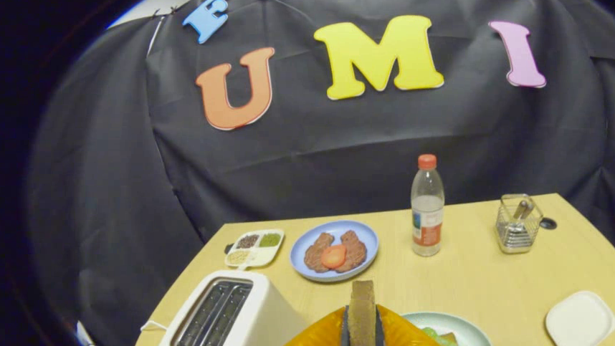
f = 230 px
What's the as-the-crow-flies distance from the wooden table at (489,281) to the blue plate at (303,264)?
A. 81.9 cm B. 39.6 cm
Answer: B.
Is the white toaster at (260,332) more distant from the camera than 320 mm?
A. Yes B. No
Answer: B.
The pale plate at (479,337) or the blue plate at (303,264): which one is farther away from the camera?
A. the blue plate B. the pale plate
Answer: A.
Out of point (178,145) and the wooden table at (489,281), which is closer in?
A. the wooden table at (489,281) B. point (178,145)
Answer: A.
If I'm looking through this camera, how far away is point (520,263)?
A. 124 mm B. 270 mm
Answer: B.
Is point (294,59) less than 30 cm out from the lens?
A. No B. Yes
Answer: A.
